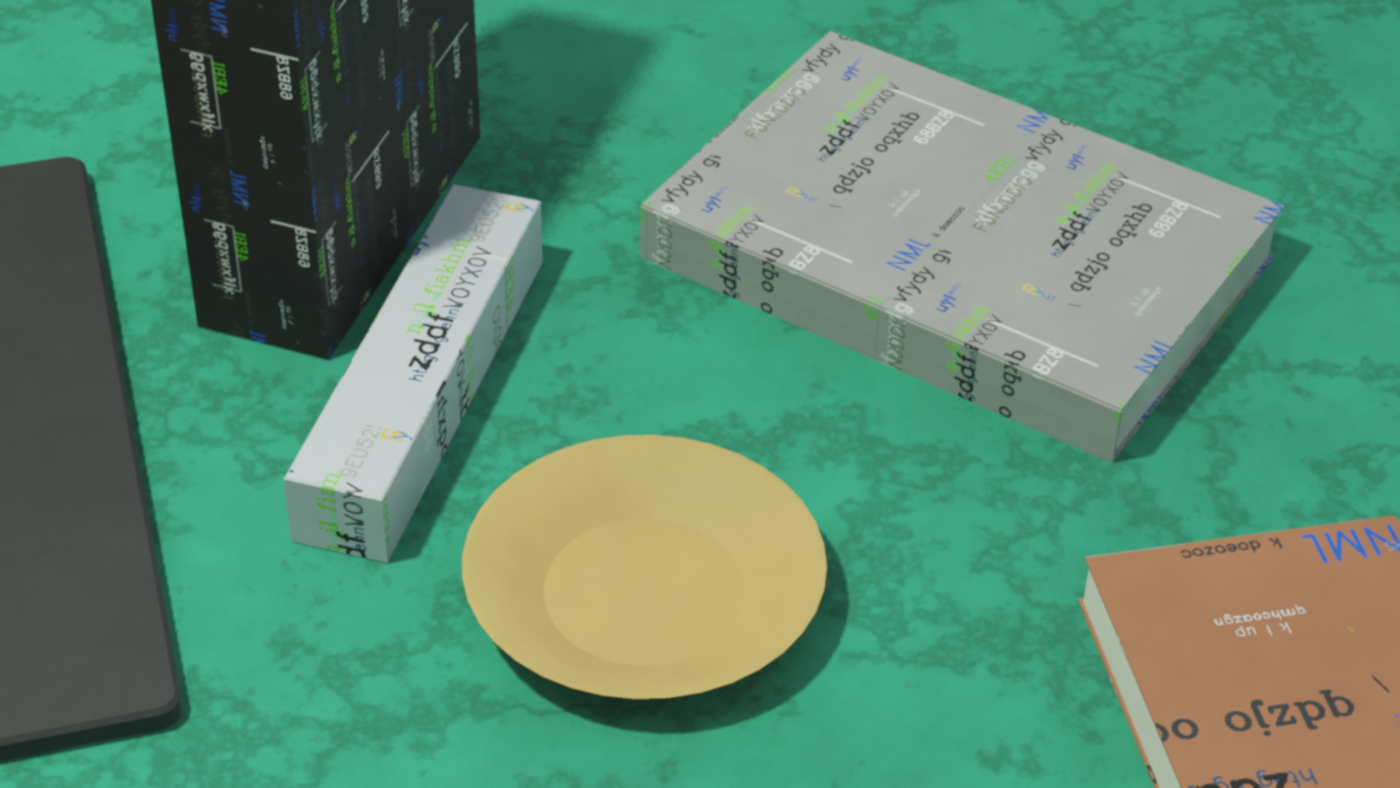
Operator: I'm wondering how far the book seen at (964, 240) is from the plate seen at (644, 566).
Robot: 224 mm
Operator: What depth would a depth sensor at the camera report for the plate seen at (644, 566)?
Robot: 1073 mm
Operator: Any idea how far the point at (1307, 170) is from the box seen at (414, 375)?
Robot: 448 mm
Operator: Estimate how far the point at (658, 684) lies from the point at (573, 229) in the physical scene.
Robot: 291 mm
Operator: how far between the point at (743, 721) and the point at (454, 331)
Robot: 218 mm
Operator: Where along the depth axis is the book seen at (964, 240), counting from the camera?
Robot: 1185 mm
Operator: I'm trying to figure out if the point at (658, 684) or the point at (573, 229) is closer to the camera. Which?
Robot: The point at (658, 684)
